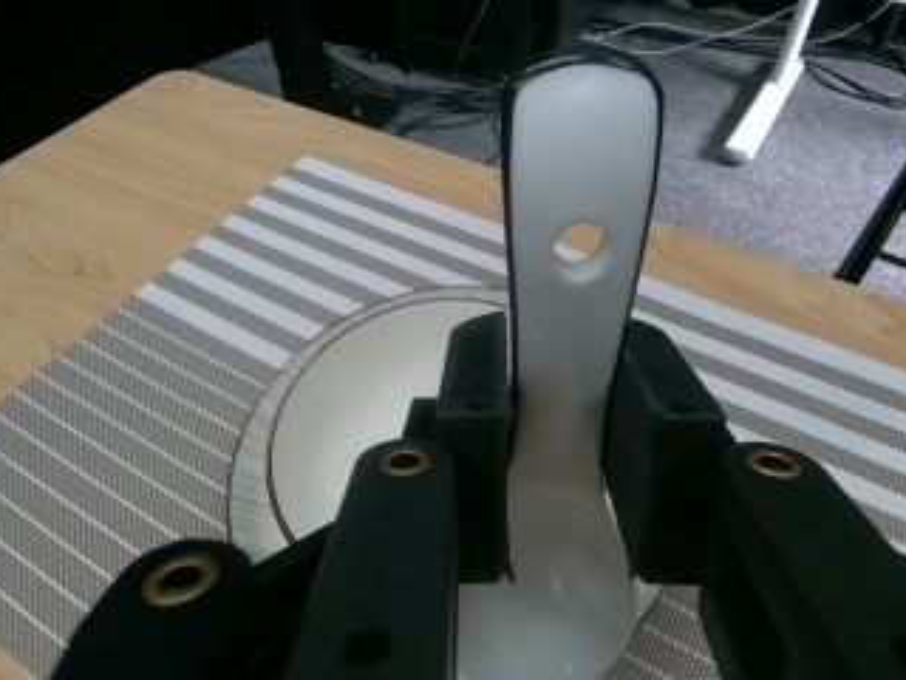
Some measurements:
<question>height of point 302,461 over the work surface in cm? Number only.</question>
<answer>5.9</answer>
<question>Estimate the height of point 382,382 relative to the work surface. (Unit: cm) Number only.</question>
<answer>5.4</answer>
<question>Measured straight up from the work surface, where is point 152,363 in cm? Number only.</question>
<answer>0.0</answer>
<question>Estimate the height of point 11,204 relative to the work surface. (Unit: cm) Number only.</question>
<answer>0.0</answer>
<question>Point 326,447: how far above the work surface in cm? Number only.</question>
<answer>5.1</answer>
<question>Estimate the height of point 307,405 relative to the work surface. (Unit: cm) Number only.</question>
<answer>6.6</answer>
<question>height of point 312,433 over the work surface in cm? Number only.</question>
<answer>5.9</answer>
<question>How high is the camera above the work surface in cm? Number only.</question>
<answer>25.2</answer>
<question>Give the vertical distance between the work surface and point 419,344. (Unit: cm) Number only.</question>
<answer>6.2</answer>
